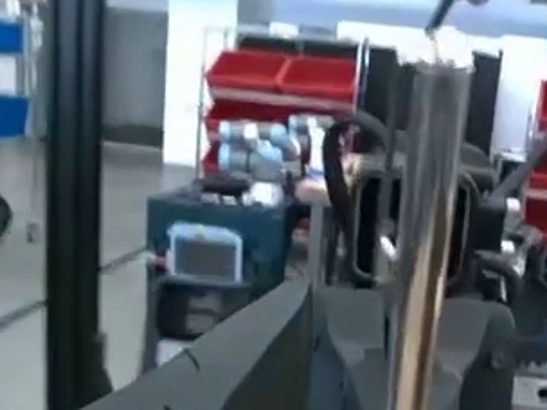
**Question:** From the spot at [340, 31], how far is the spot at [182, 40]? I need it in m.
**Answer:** ~1.41 metres

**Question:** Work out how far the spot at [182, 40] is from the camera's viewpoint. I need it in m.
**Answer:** Depth: 5.28 metres.

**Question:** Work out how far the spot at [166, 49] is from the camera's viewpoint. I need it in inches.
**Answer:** Somewhere near 211 inches.

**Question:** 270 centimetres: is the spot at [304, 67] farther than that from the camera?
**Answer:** Yep.

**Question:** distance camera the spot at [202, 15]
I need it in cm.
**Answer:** 523 centimetres.

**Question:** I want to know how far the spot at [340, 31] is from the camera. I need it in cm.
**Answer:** The camera is 489 centimetres from the spot at [340, 31].

